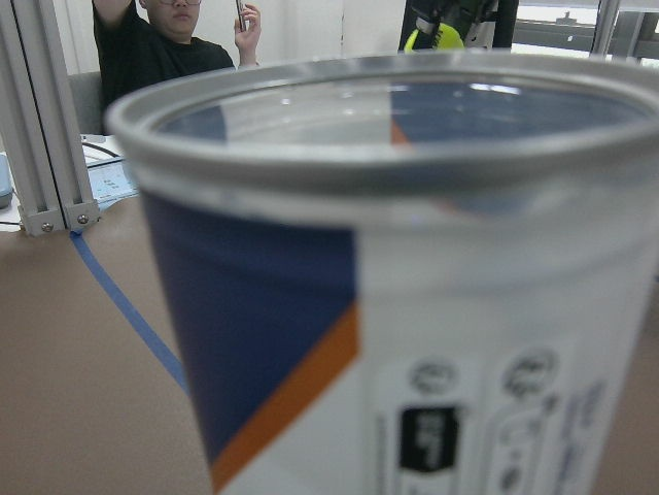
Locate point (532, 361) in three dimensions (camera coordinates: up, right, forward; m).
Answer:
(-0.030, 0.054, 0.128)

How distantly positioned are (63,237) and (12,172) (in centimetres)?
7.2

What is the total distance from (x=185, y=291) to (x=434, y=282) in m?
0.06

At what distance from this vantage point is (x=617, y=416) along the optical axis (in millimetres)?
293

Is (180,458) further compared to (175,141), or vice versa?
(180,458)

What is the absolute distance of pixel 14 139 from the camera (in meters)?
0.42

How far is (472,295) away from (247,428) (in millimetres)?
67

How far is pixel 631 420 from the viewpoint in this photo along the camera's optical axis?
291 millimetres

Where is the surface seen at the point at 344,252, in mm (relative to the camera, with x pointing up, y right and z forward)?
(-1, 3, 101)

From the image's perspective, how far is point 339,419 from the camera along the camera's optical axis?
111mm

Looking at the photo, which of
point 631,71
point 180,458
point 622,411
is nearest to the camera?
point 631,71

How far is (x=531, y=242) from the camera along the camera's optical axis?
0.380ft

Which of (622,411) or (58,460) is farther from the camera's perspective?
(622,411)

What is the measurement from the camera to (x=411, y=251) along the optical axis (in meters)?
0.10

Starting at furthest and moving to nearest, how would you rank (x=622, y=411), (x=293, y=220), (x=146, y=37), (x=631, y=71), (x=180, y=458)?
(x=146, y=37)
(x=622, y=411)
(x=180, y=458)
(x=631, y=71)
(x=293, y=220)

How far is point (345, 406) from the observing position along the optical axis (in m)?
0.11

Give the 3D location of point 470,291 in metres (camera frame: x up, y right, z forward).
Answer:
(-0.009, 0.032, 0.109)

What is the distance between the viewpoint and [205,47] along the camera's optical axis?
150.9 cm

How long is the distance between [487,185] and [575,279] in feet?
0.14

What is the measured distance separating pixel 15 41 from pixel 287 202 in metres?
0.42

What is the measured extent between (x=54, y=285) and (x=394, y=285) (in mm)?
382

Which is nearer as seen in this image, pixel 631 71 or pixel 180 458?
pixel 631 71

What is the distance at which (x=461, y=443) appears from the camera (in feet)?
0.39
